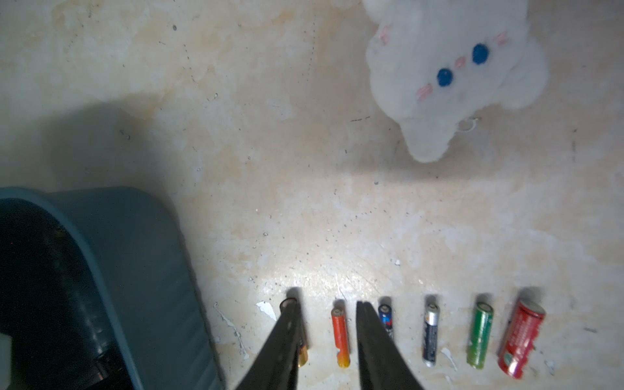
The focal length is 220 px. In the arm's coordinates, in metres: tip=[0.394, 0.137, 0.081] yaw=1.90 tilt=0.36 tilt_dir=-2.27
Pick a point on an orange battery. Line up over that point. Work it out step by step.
Orange battery: pixel (339, 321)
Going straight down, the gripper lands at: (342, 250)
Error right in the image: about -0.001 m
Error up in the image: about -0.049 m
Image right, in the arm's axes = (cos(yaw), sin(yaw)) = (cos(1.90), sin(1.90)) = (-0.323, 0.946)
Image up, in the arm's axes = (-sin(yaw), cos(yaw)) = (-0.946, -0.323)
Move = error right * image right + error up * image up = -0.001 * (-0.323, 0.946) + (-0.049) * (-0.946, -0.323) = (0.047, 0.015) m
Goal = tip + move = (0.394, 0.137) + (0.047, 0.015) = (0.441, 0.152) m
Distance to move = sqrt(0.047^2 + 0.015^2) = 0.049 m
Lined up before the move (within 0.02 m)? 0.049 >= 0.02, so no
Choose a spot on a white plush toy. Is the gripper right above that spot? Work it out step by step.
White plush toy: pixel (453, 56)
Going straight down, the gripper lands at: (342, 250)
Error right in the image: about 0.049 m
Error up in the image: about 0.105 m
Image right, in the arm's axes = (cos(yaw), sin(yaw)) = (cos(1.90), sin(1.90)) = (-0.323, 0.946)
Image up, in the arm's axes = (-sin(yaw), cos(yaw)) = (-0.946, -0.323)
Move = error right * image right + error up * image up = 0.049 * (-0.323, 0.946) + 0.105 * (-0.946, -0.323) = (-0.115, 0.012) m
Goal = tip + move = (0.394, 0.137) + (-0.115, 0.012) = (0.279, 0.149) m
Distance to move = sqrt((-0.115)^2 + 0.012^2) = 0.116 m
Lined up (within 0.02 m)? 0.116 >= 0.02, so no
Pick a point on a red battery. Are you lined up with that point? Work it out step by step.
Red battery: pixel (529, 314)
Going straight down, the gripper lands at: (342, 250)
Error right in the image: about 0.118 m
Error up in the image: about -0.026 m
Image right, in the arm's axes = (cos(yaw), sin(yaw)) = (cos(1.90), sin(1.90)) = (-0.323, 0.946)
Image up, in the arm's axes = (-sin(yaw), cos(yaw)) = (-0.946, -0.323)
Move = error right * image right + error up * image up = 0.118 * (-0.323, 0.946) + (-0.026) * (-0.946, -0.323) = (-0.014, 0.120) m
Goal = tip + move = (0.394, 0.137) + (-0.014, 0.120) = (0.380, 0.257) m
Distance to move = sqrt((-0.014)^2 + 0.120^2) = 0.121 m
Lined up (within 0.02 m)? 0.121 >= 0.02, so no
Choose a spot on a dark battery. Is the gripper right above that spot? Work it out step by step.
Dark battery: pixel (432, 313)
Going straight down, the gripper lands at: (342, 250)
Error right in the image: about 0.062 m
Error up in the image: about -0.034 m
Image right, in the arm's axes = (cos(yaw), sin(yaw)) = (cos(1.90), sin(1.90)) = (-0.323, 0.946)
Image up, in the arm's axes = (-sin(yaw), cos(yaw)) = (-0.946, -0.323)
Move = error right * image right + error up * image up = 0.062 * (-0.323, 0.946) + (-0.034) * (-0.946, -0.323) = (0.012, 0.070) m
Goal = tip + move = (0.394, 0.137) + (0.012, 0.070) = (0.406, 0.207) m
Distance to move = sqrt(0.012^2 + 0.070^2) = 0.071 m
Lined up (within 0.02 m)? 0.071 >= 0.02, so no
